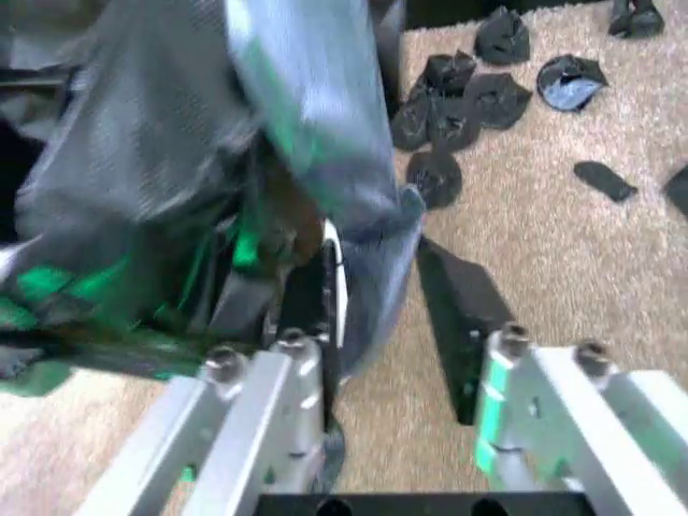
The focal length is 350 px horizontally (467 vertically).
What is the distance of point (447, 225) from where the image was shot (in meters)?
0.371

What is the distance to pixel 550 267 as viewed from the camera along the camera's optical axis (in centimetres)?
33.0

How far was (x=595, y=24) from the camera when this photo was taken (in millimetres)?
417

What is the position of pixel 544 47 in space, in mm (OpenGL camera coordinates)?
(251, 196, -424)

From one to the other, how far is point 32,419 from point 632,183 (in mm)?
698

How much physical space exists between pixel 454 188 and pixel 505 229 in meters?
0.063

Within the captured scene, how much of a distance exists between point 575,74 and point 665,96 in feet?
0.287

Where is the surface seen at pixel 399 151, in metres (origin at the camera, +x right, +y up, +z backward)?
(0.072, 0.100, -0.423)

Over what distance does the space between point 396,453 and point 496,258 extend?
0.171 m

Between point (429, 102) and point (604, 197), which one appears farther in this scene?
point (429, 102)

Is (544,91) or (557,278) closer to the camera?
(557,278)

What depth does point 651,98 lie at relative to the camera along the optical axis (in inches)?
14.38

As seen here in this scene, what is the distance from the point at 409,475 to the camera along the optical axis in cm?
29.8

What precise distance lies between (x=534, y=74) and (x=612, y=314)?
23.1 cm

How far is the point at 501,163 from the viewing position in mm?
383

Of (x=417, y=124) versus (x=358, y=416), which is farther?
(x=417, y=124)

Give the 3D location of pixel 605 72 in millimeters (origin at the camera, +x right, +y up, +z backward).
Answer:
(301, 160, -390)

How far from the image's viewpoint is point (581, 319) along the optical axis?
0.307m

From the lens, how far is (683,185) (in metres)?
0.320

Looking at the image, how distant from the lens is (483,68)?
438mm

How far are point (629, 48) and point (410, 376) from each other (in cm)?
37.9
